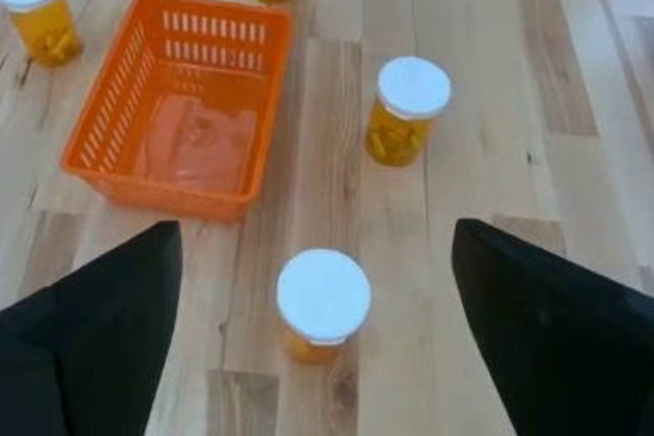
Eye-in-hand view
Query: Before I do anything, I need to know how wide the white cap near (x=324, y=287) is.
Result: 1.8 inches
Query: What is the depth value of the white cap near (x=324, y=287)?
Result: 10.4 inches
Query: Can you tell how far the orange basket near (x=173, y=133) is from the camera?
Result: 15.3 inches
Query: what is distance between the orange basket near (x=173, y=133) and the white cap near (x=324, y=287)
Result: 6.9 inches
